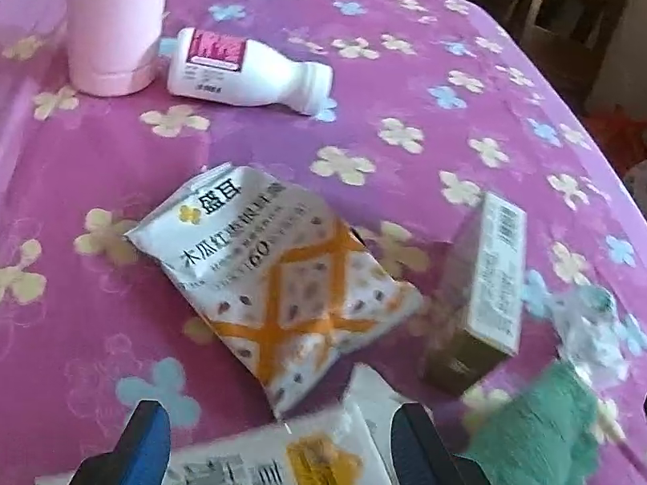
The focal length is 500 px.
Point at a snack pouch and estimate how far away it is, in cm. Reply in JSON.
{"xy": [256, 252], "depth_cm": 23.9}
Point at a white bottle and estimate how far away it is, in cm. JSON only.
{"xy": [221, 67], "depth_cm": 29.6}
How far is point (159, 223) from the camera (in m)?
0.238
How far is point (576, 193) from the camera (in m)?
0.376
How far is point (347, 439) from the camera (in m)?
0.156
